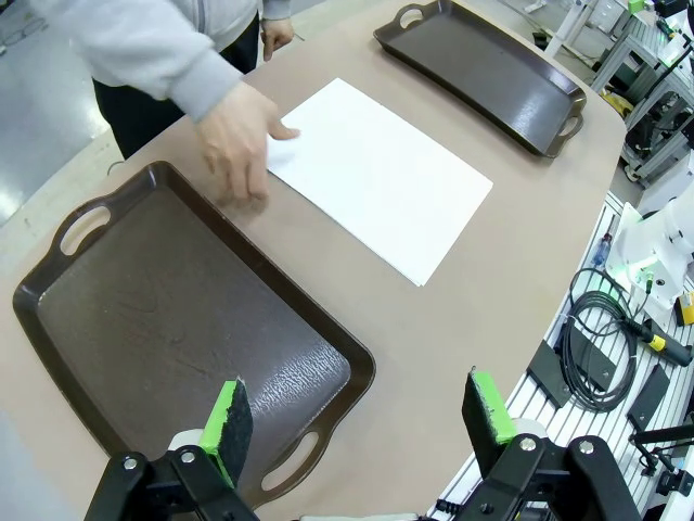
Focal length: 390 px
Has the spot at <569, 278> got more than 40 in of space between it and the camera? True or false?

False.

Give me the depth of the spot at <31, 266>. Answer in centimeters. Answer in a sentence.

The estimated depth of the spot at <31, 266> from the camera is 40.6 cm.

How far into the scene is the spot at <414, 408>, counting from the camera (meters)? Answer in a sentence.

The camera is separated from the spot at <414, 408> by 0.420 m.

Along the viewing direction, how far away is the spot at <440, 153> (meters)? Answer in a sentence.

The spot at <440, 153> sits 0.564 m from the camera.

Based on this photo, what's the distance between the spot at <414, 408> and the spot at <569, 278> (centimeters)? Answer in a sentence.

The vector from the spot at <414, 408> to the spot at <569, 278> has a length of 30.8 cm.

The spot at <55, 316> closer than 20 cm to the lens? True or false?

False.

